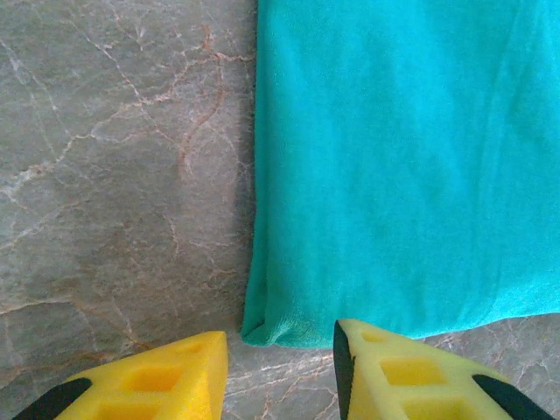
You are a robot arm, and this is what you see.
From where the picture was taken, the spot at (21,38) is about 3 in away.
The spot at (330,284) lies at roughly 5 in from the camera.
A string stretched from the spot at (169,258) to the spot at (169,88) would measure 2 in.
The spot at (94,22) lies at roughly 4 in from the camera.
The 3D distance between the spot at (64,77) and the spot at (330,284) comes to 4 in.
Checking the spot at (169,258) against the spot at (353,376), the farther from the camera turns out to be the spot at (169,258).
